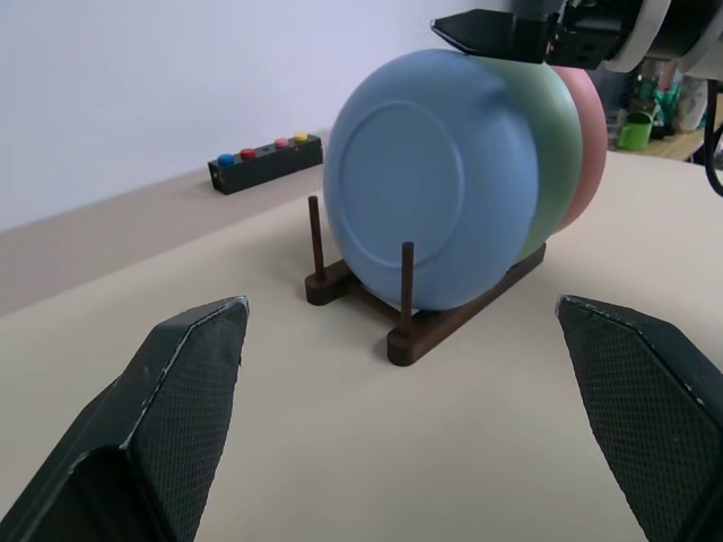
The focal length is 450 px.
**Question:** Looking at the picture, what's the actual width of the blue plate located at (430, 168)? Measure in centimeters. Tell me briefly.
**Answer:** Probably around 14.6 cm.

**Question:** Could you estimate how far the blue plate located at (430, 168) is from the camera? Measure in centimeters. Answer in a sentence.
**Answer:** That's 27.0 cm.

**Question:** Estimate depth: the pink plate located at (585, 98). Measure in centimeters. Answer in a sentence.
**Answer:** It's roughly 29.5 cm from the lens.

